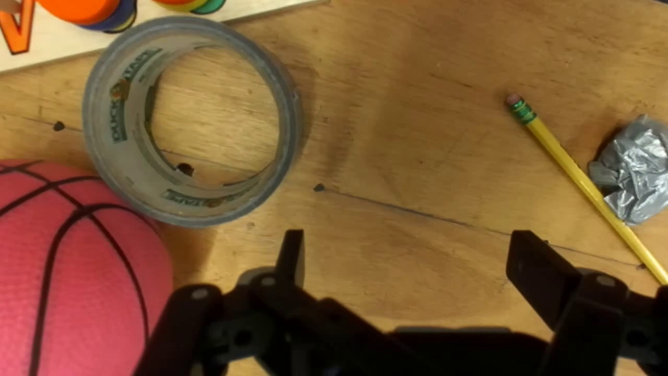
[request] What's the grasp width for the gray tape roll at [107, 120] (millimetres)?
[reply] 88 mm
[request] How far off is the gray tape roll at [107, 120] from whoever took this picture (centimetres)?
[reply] 16.8 cm
